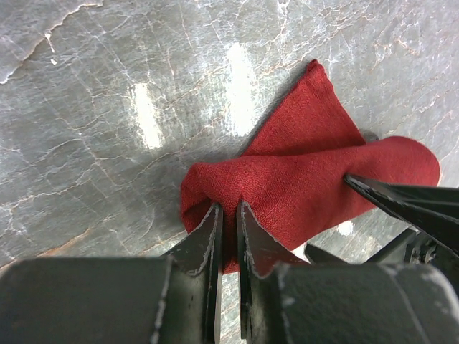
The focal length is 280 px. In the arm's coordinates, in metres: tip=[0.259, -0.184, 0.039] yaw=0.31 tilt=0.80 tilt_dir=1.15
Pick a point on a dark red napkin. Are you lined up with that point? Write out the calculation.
Dark red napkin: at (289, 173)
Going straight down, the gripper lands at: (230, 208)
Gap right in the image ≈ 0.046 m
Gap up in the image ≈ 0.009 m
Image right, in the arm's axes = (cos(yaw), sin(yaw)) = (cos(0.31), sin(0.31)) = (0.952, 0.305)
Image up, in the arm's axes = (-sin(yaw), cos(yaw)) = (-0.305, 0.952)
Move = gap right × image right + gap up × image up = 0.046 × (0.952, 0.305) + 0.009 × (-0.305, 0.952) = (0.041, 0.023) m
Target = tip + move = (0.259, -0.184) + (0.041, 0.023) = (0.300, -0.161) m
Length of the move = √(0.041² + 0.023²) = 0.047 m
Lined up (within 0.02 m)? 0.047 ≥ 0.02, so no
